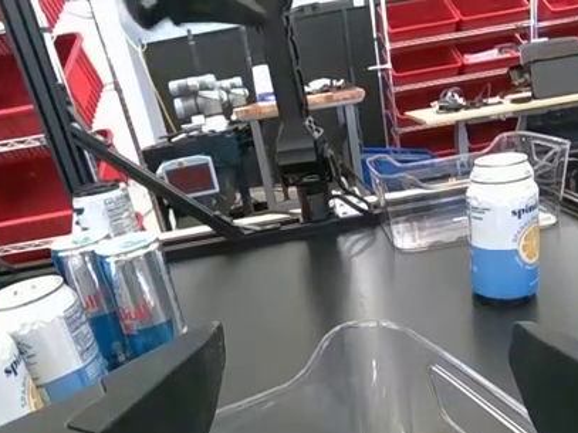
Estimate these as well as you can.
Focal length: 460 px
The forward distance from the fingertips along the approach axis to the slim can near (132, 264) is 10 inches.
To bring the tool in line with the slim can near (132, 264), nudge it left.
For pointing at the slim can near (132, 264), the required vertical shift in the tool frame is down.
